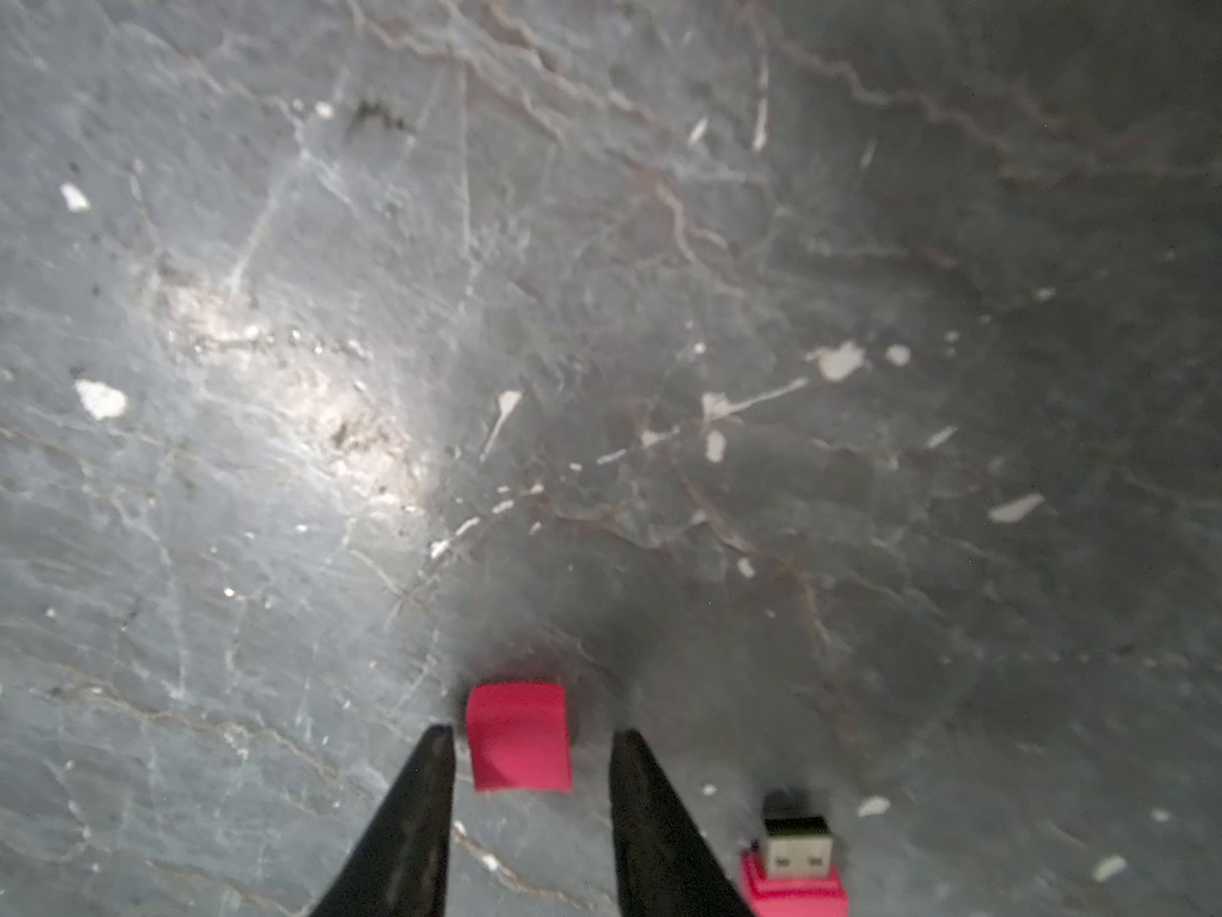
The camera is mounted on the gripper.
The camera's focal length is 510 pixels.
**Question:** What gripper opening do I need for the small pink usb drive cover? No need to be exact.
**Answer:** Maybe 19 mm.

**Question:** What's the distance from my viewpoint to the small pink usb drive cover? No need to be exact.
**Answer:** I'd say 93 mm.

